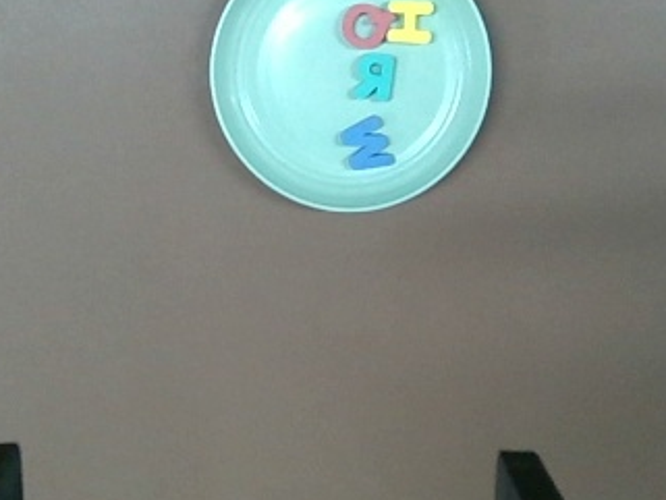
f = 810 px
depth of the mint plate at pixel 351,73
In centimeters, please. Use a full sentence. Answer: The camera's distance to the mint plate at pixel 351,73 comes out to 58.1 cm.
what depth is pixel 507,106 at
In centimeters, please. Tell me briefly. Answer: The depth at pixel 507,106 is 59.4 cm.
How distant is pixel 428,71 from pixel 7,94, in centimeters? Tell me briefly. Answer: Between pixel 7,94 and pixel 428,71, the distance is 31.6 cm.
